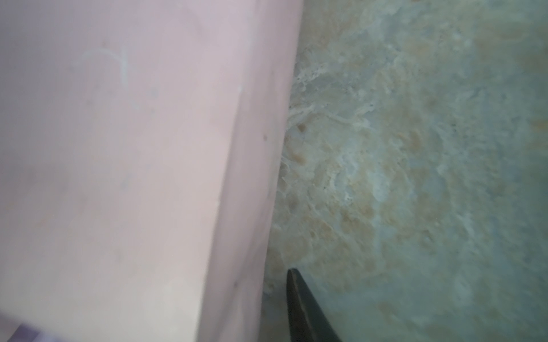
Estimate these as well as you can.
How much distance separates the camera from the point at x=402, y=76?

It's about 104 mm away.

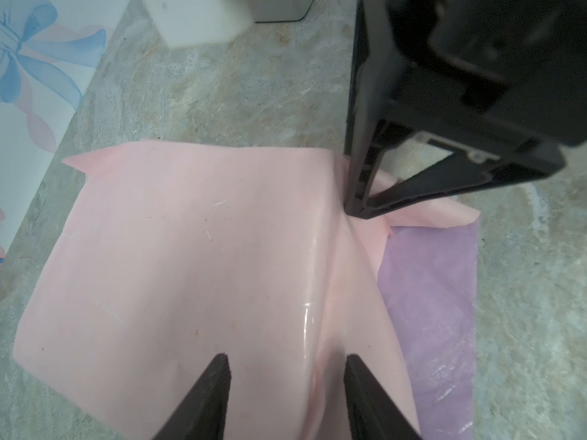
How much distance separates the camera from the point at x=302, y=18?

It's about 238 mm away.

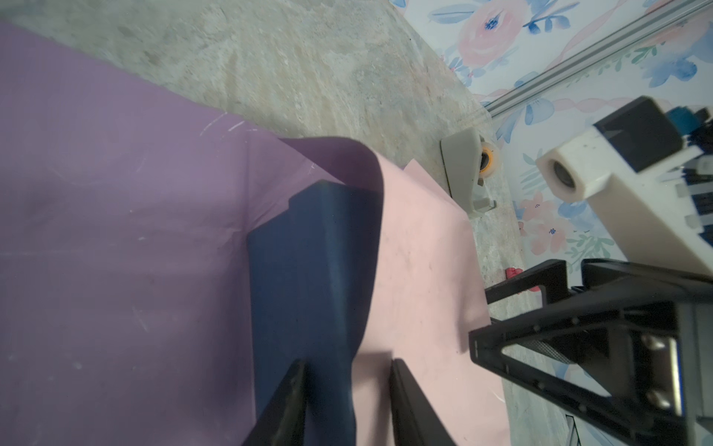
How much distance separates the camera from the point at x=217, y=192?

It's about 135 mm away.

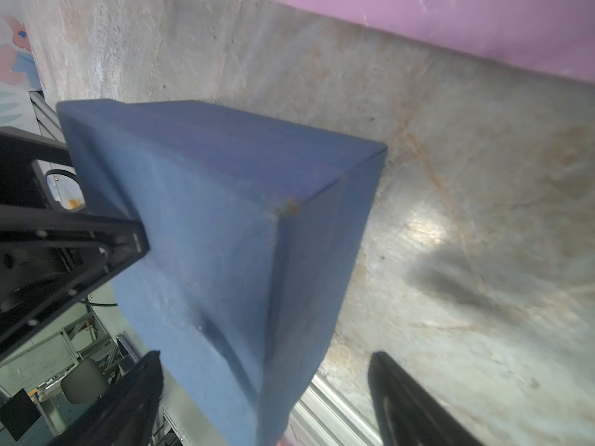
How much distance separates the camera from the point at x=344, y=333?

It's about 155 mm away.

